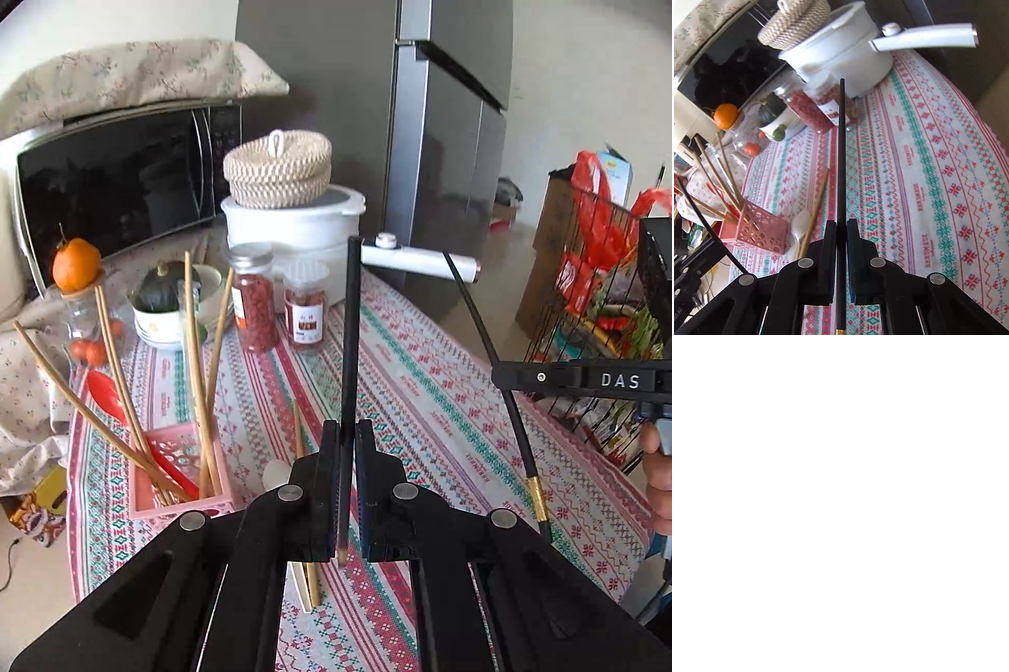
### How far back from the lens is the squash near 166,305?
[A] 40.1 centimetres
[B] 24.6 centimetres
[A]

### Distance of the red spoon near 107,392 from the lens?
[A] 19.5 centimetres
[B] 40.5 centimetres
[A]

### How far back from the lens is the spot at pixel 195,366?
[A] 44.0 centimetres
[B] 92.4 centimetres
[C] 21.0 centimetres
[D] 10.0 centimetres
[C]

### Please tell me the depth of the white pot near 301,227 as seen from the camera.
[A] 41.9 centimetres
[B] 23.6 centimetres
[A]

### Kindly provide the distance between the white pot near 301,227 and the microwave near 119,176.
[A] 34.5 centimetres
[B] 140.3 centimetres
[C] 55.1 centimetres
[D] 87.9 centimetres
[A]

### Work out how far the spot at pixel 97,368 is from the camera's viewpoint.
[A] 61.8 centimetres
[B] 39.1 centimetres
[B]

### Q: distance between the black chopstick near 350,336 and the squash near 166,305?
[A] 36.7 centimetres
[B] 17.4 centimetres
[C] 3.9 centimetres
[D] 8.2 centimetres
[A]

